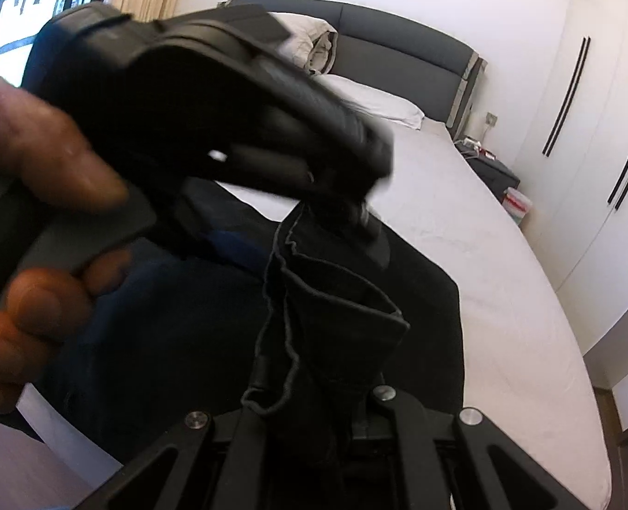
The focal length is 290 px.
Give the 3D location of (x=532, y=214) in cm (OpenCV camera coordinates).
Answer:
(144.5, -28.4, 148.1)

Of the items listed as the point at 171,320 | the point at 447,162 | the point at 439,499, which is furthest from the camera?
the point at 447,162

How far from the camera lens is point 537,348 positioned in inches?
10.87

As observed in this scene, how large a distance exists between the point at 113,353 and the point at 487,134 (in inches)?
95.94

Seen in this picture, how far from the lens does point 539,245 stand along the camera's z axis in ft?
4.439

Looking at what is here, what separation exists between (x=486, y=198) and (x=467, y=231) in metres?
0.338

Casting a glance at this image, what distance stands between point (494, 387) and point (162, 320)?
0.294 m

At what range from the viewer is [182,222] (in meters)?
0.127

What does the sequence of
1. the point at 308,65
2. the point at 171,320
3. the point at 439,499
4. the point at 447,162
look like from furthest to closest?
the point at 308,65, the point at 447,162, the point at 171,320, the point at 439,499

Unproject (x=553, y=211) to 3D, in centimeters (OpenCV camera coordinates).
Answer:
(144.8, -28.5, 126.8)

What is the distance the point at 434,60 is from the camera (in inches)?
58.61

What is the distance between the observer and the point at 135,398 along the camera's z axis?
0.118m

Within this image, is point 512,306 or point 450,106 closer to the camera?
point 512,306

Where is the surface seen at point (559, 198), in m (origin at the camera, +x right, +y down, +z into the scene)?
(1.474, -0.364, 1.224)

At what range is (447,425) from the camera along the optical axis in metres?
0.062

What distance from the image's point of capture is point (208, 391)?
13.1 cm

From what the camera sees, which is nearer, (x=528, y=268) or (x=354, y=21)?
(x=528, y=268)

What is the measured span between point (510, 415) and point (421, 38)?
211.3 centimetres

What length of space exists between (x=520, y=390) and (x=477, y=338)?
0.082 meters

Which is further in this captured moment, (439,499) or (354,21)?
(354,21)

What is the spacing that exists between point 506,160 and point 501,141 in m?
0.169

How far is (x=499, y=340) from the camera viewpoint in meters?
0.275

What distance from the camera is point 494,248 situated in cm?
46.4
